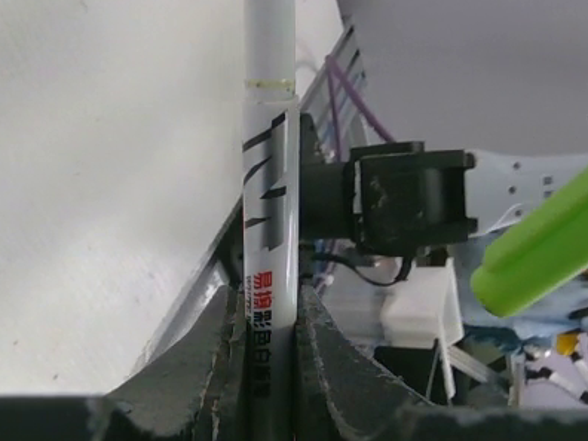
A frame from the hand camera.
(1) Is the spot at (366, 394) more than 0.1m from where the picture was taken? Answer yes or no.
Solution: no
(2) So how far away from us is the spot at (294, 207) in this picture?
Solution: Around 0.107m.
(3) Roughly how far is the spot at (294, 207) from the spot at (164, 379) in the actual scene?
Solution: That's roughly 0.039m.
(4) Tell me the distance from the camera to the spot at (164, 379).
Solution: It's 0.084m away.
